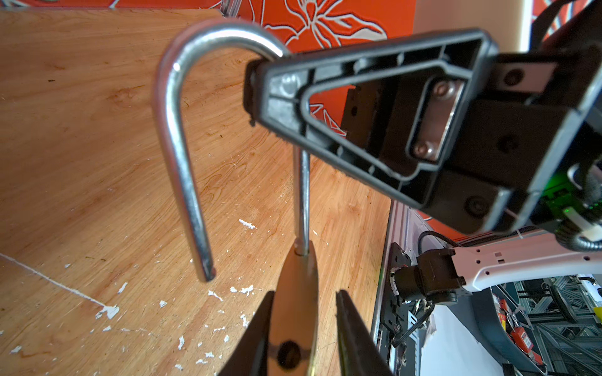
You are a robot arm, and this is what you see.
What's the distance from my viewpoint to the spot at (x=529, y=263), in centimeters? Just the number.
31.7

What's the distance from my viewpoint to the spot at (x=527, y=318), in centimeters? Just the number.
71.2

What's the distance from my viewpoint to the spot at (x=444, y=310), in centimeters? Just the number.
56.2

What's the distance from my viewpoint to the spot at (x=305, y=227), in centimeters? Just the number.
9.0

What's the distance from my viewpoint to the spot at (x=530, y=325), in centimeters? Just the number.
69.7

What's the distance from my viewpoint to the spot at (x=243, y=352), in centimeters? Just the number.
6.3

